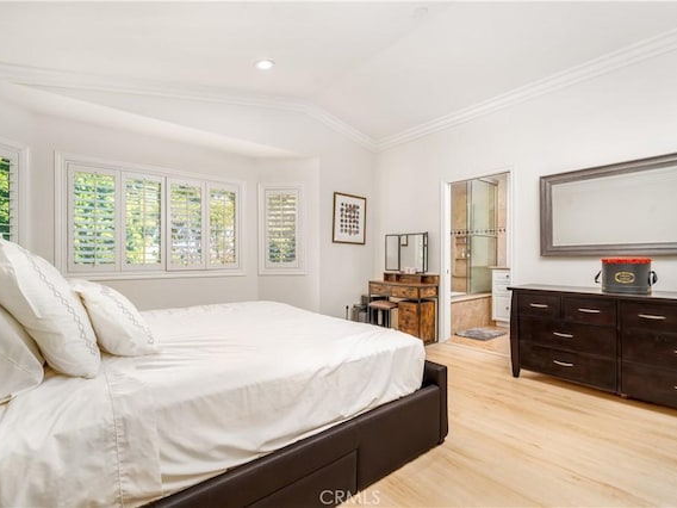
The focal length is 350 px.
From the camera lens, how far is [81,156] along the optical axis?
11.4 feet

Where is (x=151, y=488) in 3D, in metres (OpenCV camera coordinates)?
(-0.58, 0.73, 1.11)

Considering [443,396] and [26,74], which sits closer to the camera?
[443,396]

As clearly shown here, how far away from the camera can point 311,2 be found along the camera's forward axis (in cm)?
249

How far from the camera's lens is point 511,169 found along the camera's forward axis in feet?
12.0

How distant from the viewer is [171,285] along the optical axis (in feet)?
13.1

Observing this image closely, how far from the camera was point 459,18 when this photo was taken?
2.77 m

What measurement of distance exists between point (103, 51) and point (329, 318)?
271cm

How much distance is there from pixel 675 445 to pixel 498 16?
3.16 metres

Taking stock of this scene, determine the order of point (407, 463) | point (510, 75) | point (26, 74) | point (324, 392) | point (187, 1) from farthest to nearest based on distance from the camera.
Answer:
point (510, 75)
point (26, 74)
point (187, 1)
point (407, 463)
point (324, 392)

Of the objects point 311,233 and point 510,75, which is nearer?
point 510,75

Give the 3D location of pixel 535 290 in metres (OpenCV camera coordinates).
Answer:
(1.74, 0.32, 3.00)

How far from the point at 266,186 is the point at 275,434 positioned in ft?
12.2

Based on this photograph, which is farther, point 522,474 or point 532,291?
point 532,291

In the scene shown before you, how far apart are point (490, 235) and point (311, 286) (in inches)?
144

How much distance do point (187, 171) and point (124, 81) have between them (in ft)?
3.66

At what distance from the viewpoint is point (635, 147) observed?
2.83m

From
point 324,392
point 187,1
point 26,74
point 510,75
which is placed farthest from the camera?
point 510,75

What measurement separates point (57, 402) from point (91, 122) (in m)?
3.33

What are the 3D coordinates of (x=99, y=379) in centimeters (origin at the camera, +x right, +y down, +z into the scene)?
(-84, 44, 127)

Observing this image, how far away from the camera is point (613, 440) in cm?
204

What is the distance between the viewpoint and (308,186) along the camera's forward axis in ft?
15.1

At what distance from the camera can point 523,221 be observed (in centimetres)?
356
